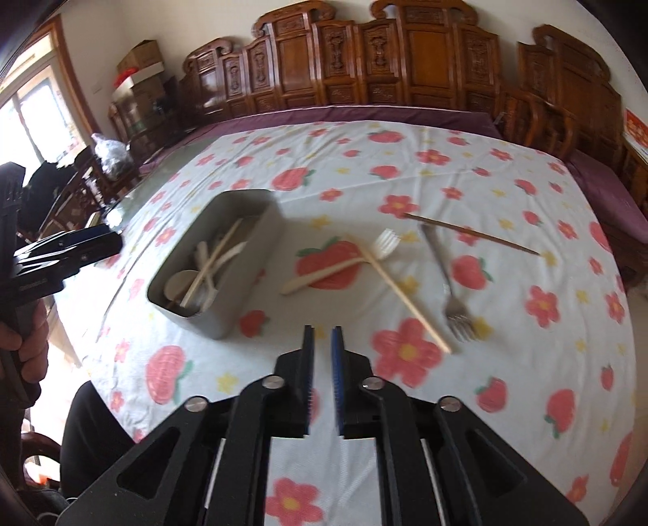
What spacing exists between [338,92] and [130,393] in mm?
1418

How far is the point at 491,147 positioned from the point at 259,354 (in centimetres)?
62.2

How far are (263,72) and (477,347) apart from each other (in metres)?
1.631

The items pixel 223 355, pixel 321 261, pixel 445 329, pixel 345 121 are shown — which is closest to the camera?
pixel 445 329

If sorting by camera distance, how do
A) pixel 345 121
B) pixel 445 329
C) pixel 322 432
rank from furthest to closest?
1. pixel 345 121
2. pixel 445 329
3. pixel 322 432

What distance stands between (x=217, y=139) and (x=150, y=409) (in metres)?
0.856

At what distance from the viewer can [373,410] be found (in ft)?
0.232

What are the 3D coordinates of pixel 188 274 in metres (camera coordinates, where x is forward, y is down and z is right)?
(0.310, 0.002, -0.186)

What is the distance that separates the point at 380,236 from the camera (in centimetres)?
31.5

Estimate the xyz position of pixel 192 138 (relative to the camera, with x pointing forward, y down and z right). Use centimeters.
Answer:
(129.7, -87.9, -84.7)

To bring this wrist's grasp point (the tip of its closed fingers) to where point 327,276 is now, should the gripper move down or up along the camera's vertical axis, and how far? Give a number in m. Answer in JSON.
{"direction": "up", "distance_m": 0.033}

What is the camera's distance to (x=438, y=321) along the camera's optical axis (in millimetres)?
231

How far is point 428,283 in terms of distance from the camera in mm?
260

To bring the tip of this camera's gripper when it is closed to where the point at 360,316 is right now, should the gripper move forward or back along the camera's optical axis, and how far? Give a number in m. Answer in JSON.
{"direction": "forward", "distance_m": 0.124}

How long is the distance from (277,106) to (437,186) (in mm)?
1296

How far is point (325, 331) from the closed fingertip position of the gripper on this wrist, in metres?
0.123

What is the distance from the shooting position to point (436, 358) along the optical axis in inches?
8.23

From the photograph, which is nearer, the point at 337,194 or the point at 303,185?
the point at 337,194

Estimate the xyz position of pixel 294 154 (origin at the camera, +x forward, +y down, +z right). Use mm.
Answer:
(512, -265, -64)

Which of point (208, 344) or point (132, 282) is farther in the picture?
point (132, 282)

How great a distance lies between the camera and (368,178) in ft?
1.311

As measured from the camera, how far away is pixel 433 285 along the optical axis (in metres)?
0.257

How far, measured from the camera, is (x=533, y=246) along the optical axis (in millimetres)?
256

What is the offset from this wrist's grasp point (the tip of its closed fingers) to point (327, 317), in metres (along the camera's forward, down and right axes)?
(0.130, 0.010, 0.004)

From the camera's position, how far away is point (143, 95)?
1149 millimetres

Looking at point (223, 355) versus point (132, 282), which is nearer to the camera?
point (223, 355)

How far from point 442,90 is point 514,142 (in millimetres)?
480
